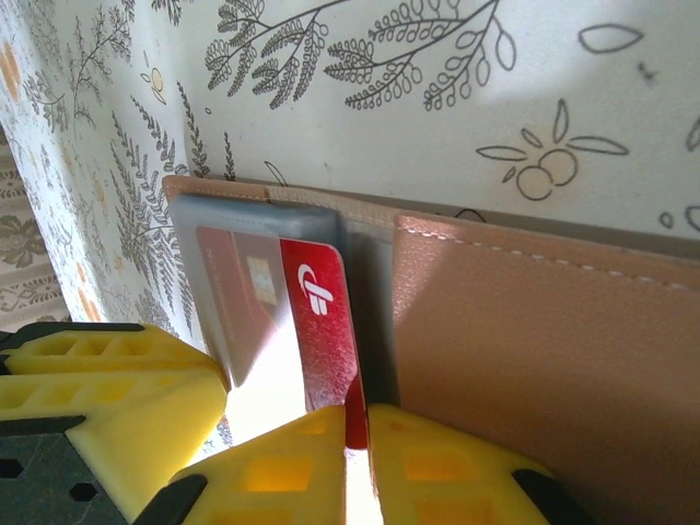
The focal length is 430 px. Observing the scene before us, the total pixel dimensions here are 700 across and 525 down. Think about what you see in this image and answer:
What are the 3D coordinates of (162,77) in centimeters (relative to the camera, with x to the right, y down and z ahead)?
(-6.1, -5.9, 13.5)

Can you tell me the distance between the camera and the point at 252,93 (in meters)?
0.10

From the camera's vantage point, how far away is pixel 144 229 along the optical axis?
19.7cm

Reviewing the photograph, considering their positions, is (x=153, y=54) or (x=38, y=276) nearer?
(x=153, y=54)

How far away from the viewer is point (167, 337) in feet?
0.48

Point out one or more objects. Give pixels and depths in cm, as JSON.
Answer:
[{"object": "card holder", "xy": [525, 362], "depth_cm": 6.3}, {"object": "grey pockets", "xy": [220, 234], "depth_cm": 11.0}, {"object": "table", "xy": [438, 89], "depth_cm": 6.6}, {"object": "red credit card", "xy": [318, 312], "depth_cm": 8.8}]

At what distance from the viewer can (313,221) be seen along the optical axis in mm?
87

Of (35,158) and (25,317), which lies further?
(25,317)

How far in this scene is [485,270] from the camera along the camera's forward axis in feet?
0.21

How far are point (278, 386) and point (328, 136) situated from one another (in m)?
0.07

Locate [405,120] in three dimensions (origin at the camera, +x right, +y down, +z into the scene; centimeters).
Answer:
(0.9, -2.4, 7.3)

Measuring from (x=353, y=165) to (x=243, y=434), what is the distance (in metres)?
0.11

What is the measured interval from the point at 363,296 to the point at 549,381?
0.127 feet

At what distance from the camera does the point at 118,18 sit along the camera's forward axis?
14.6 cm

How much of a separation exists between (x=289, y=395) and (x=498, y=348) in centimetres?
6.2

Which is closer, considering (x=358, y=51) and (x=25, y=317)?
(x=358, y=51)

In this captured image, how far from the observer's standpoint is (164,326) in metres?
0.22

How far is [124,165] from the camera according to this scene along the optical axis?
0.626 ft
